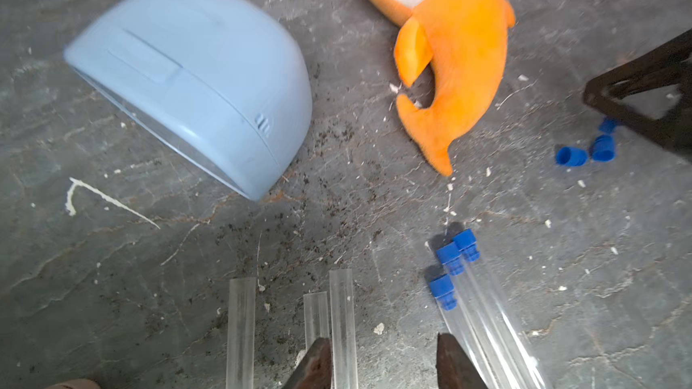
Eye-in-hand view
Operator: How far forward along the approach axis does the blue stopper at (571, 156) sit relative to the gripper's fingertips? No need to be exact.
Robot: 0.15 metres
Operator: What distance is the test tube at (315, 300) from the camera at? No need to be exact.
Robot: 0.18 metres
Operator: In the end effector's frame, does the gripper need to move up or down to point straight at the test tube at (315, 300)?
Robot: down
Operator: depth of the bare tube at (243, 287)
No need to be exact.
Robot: 0.18 metres
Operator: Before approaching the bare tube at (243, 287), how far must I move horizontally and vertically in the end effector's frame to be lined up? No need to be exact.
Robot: left 0.09 metres; down 0.04 metres
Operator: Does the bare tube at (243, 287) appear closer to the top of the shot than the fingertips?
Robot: yes
